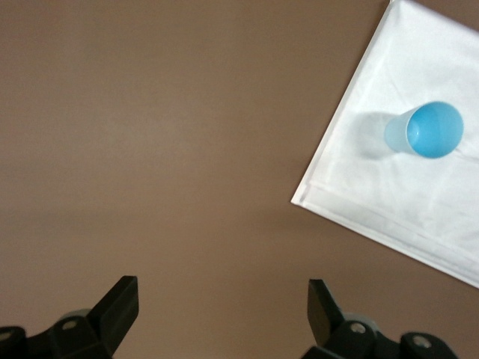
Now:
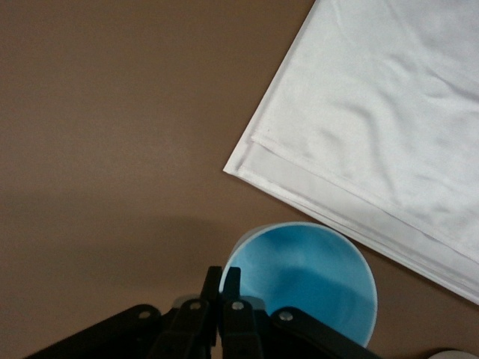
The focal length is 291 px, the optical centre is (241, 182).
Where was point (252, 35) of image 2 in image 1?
[306, 112]
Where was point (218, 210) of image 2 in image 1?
[288, 225]
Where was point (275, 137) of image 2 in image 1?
[323, 178]
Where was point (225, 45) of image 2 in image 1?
[288, 119]
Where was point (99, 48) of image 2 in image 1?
[205, 126]
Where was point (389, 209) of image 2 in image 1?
[395, 219]
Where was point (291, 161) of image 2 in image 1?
[333, 193]
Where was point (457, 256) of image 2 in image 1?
[438, 246]
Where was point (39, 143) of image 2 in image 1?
[170, 190]
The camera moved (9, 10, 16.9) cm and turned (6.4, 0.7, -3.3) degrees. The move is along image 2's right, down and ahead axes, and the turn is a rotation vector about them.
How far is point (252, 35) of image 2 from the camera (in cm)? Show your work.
Same point in image 1: (306, 112)
Lens distortion: small
Corrected for the turn = (306, 112) rotated by (-6.4, -0.7, 3.3) degrees = (304, 149)
Parallax in y = 149 - 35 = 114 px
Pixels from centre = 149 - 182 = -33 px
Depth = (focal length · move down - pixels from centre · move ahead) / parallax = (291 · 10 - (-33) · 16.9) / 114 = (2910 - (-557.7)) / 114 = 3467.7 / 114 = 30.4 cm
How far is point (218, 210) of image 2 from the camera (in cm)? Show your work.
Same point in image 1: (288, 225)
Lens distortion: small
Corrected for the turn = (288, 225) rotated by (-6.4, -0.7, 3.3) degrees = (282, 261)
Parallax in x = 282 - 218 = 64 px
Pixels from centre = 282 - 241 = 41 px
Depth = (focal length · move right - pixels from centre · move ahead) / parallax = (291 · 9 - 41 · 16.9) / 64 = (2619 - 692.9) / 64 = 1926.1 / 64 = 30.1 cm
